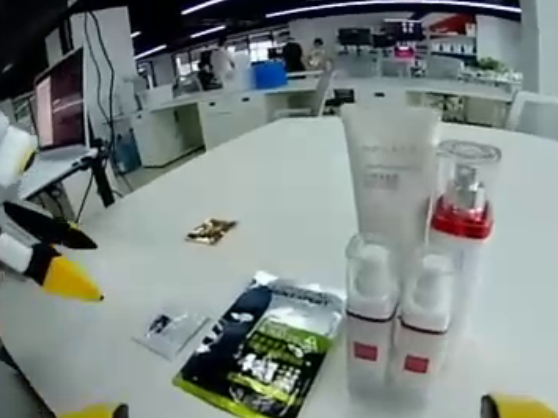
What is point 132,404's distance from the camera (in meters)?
0.22

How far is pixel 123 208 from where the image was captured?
0.66 meters

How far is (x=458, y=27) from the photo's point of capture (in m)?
4.30

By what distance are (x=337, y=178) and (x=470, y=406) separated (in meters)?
0.47

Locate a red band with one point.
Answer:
(461, 222)

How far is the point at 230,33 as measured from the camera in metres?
5.36

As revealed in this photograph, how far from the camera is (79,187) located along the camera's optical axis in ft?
6.30

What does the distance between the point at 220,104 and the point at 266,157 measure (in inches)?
91.84

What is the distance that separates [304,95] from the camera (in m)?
2.85

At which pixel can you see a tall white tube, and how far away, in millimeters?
(390, 178), 195 millimeters

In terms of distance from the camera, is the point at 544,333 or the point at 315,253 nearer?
the point at 544,333

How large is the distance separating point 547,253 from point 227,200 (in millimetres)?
510

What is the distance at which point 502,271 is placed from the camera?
0.982 feet

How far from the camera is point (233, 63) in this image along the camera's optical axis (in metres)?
2.93

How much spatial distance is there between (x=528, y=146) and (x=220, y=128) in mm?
2642

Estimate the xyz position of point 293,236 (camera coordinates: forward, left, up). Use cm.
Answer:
(43.2, -1.8, -3.6)

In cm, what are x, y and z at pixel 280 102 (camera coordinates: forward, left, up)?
(284.6, -0.3, 95.0)

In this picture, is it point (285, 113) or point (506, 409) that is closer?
point (506, 409)
